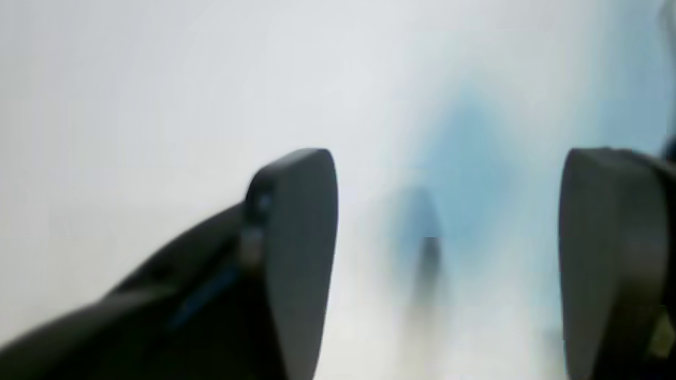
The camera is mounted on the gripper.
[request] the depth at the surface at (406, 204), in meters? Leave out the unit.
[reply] 0.198
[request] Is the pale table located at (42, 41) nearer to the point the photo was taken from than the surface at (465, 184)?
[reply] no
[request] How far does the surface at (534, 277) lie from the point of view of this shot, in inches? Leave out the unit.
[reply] 7.3
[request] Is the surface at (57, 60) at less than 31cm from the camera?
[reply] yes
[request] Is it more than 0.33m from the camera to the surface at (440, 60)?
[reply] no
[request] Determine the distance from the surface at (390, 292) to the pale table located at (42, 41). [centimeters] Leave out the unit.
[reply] 14.8
